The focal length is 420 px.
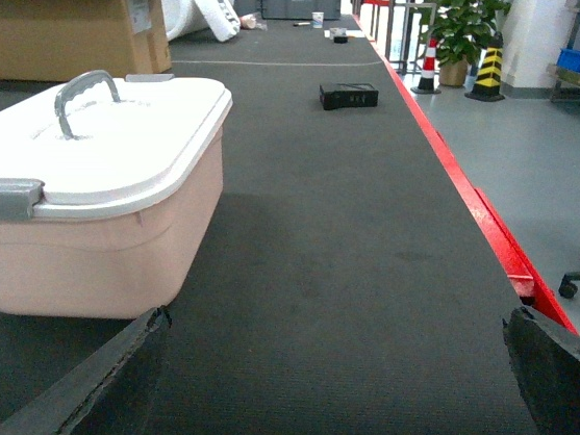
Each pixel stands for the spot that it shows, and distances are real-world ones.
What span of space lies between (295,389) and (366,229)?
0.840 feet

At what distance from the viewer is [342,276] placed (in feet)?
1.509

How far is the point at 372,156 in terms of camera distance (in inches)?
30.03

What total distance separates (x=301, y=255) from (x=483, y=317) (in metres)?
0.206

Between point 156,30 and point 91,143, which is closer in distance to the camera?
point 91,143

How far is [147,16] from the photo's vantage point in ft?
4.141

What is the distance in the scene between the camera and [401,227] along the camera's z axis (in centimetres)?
54.8

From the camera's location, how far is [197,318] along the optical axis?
0.404 metres

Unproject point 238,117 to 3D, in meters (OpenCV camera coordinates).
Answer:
(-0.117, -0.232, 0.967)

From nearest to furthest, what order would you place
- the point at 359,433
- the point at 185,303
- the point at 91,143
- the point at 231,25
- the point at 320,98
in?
the point at 359,433 → the point at 91,143 → the point at 185,303 → the point at 320,98 → the point at 231,25

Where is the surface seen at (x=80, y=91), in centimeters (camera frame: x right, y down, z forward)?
(-20.6, -12.5, 41.4)

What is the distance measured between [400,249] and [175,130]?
0.291 meters

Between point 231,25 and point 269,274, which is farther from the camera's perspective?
point 231,25

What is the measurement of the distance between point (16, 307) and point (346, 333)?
0.305 m

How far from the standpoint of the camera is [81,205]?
0.298 metres

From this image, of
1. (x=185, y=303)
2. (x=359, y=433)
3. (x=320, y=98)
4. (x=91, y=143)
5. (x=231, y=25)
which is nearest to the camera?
(x=359, y=433)

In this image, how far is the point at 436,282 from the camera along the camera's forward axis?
1.469 feet

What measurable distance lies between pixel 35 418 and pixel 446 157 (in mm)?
778

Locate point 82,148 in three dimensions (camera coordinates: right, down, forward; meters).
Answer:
(-0.178, -0.059, 0.361)

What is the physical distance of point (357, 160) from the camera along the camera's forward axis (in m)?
0.743

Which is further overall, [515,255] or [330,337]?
[515,255]

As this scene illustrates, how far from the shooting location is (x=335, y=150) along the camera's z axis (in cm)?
78.9

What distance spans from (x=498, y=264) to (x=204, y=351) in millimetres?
339
